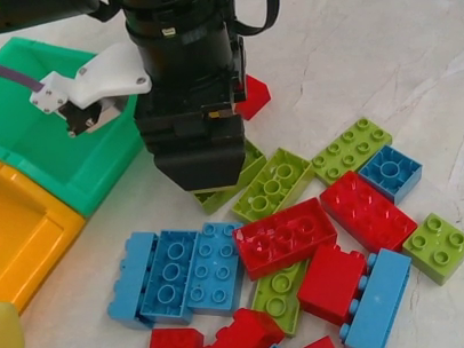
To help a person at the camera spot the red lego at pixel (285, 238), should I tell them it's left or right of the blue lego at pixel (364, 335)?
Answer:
left
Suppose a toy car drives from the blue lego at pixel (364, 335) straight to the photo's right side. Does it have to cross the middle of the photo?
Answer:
no
